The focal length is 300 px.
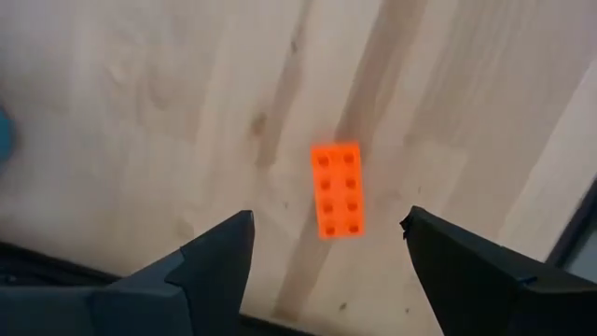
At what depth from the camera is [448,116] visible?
217 mm

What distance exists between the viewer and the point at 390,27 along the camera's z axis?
201mm

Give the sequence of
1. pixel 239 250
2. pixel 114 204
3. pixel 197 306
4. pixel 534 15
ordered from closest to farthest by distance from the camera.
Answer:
pixel 197 306, pixel 239 250, pixel 534 15, pixel 114 204

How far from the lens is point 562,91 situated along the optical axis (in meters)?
0.213

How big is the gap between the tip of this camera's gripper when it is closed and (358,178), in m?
0.105

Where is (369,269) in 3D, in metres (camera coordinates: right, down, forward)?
(0.057, 0.081, 0.250)

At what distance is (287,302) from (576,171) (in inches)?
9.85

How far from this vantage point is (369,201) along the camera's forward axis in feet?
0.769

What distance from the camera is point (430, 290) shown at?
0.281ft

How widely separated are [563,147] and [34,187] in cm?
40.3

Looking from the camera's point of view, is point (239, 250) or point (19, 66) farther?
point (19, 66)

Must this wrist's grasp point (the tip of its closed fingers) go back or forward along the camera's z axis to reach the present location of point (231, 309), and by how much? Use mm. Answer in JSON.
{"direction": "back", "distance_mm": 26}

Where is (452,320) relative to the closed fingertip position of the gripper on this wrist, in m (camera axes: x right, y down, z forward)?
(0.029, 0.020, -0.032)

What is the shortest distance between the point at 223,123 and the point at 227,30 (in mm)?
63

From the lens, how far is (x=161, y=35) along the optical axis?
202 millimetres

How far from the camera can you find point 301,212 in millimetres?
236

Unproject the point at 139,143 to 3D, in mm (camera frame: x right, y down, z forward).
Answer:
(-119, -20, 221)

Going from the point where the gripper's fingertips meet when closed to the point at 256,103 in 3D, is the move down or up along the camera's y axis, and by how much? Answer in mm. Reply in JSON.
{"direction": "up", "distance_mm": 67}

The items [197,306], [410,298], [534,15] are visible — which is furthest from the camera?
[410,298]

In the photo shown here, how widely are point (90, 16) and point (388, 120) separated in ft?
0.703

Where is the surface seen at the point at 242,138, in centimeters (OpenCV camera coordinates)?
(-4.3, -2.4, 22.1)

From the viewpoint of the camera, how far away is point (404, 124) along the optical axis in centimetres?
21.9

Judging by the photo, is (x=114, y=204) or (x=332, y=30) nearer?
(x=332, y=30)

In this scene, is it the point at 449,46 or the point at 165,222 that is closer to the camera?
the point at 449,46

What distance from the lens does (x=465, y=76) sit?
21.0 cm

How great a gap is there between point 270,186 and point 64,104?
15.8cm

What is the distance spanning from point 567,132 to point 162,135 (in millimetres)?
297
